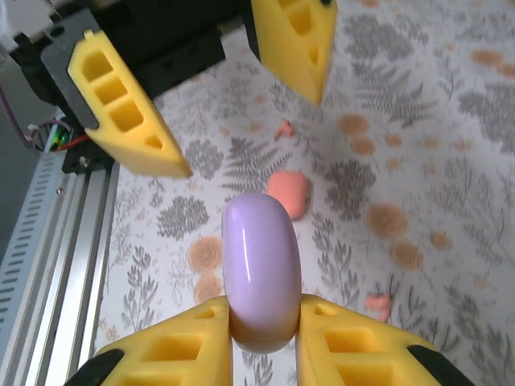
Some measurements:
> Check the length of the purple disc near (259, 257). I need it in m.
0.046 metres
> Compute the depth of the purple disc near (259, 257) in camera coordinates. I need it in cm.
8.0 centimetres
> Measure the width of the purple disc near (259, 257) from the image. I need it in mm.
21 millimetres
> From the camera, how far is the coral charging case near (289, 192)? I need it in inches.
13.6 inches
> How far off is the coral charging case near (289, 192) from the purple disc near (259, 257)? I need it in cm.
26.7 centimetres
